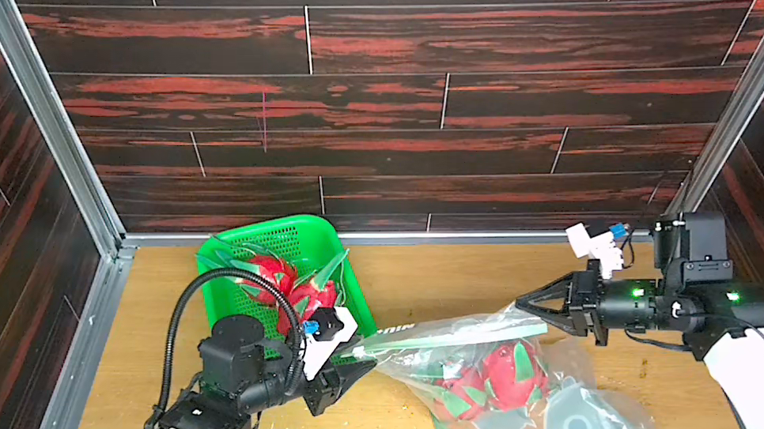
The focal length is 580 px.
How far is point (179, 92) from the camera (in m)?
0.984
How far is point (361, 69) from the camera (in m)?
0.950
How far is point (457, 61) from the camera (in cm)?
93.7
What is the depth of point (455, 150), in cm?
107.7
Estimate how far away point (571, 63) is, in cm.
94.4
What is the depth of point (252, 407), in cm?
67.2
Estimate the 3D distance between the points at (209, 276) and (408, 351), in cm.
27.7
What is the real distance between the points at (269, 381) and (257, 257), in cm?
44.4
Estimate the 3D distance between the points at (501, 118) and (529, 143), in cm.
8.6
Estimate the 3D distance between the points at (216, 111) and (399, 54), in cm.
33.4
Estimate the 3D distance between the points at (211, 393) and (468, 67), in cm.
66.8
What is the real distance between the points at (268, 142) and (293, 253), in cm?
22.7
